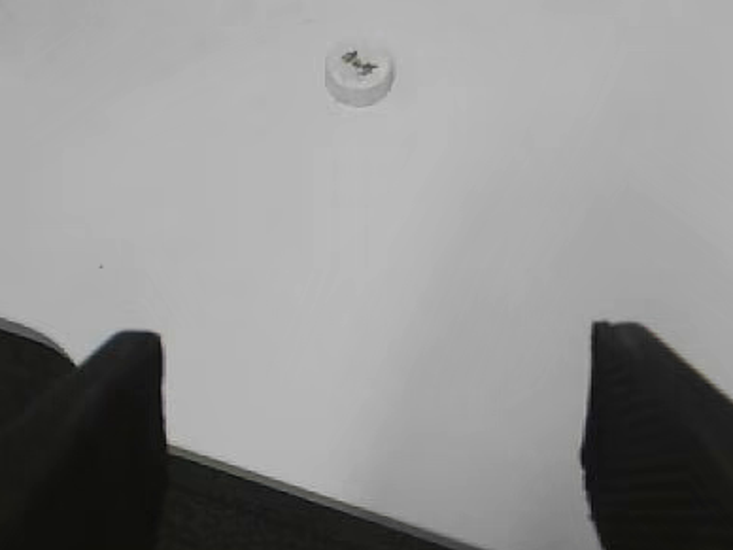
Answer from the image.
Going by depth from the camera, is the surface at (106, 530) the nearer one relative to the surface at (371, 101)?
yes
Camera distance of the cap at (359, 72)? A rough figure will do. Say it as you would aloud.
sixteen inches
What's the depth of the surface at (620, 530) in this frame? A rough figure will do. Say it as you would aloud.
four inches
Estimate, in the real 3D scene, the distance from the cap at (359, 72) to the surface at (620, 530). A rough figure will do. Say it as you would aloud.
twelve inches
